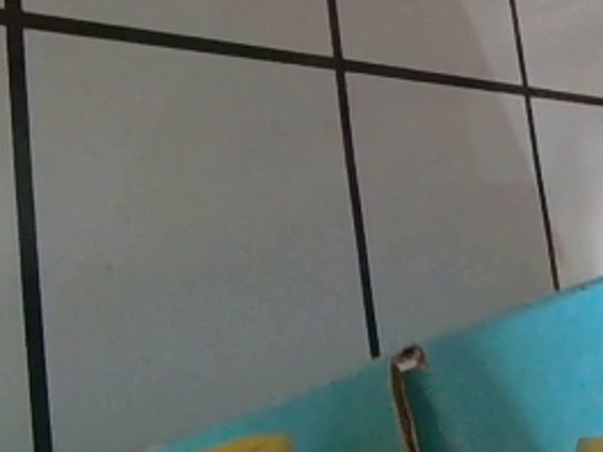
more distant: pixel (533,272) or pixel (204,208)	Pixel (533,272).
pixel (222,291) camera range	23.2 cm.
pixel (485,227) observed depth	30.8 cm.
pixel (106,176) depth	21.6 cm.
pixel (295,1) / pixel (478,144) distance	8.9 cm.
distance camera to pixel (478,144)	31.2 cm.
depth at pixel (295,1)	26.3 cm.
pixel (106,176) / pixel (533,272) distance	17.0 cm.
